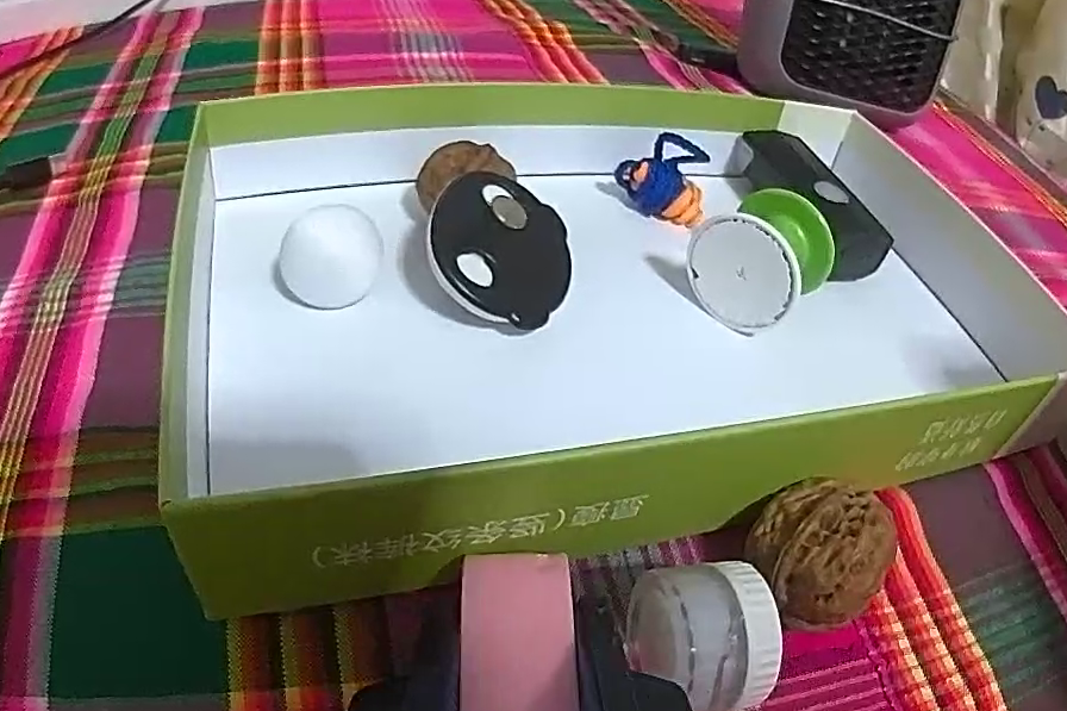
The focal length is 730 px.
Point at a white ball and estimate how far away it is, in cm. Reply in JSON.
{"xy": [332, 254], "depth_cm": 16.9}
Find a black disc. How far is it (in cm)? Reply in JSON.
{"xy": [499, 259], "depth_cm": 17.7}
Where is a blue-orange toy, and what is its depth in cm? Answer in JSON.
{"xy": [666, 185], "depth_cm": 21.8}
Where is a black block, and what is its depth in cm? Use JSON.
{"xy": [856, 236], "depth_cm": 20.9}
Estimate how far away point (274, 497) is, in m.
0.101
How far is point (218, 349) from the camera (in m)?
0.167
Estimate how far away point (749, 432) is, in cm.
12.2
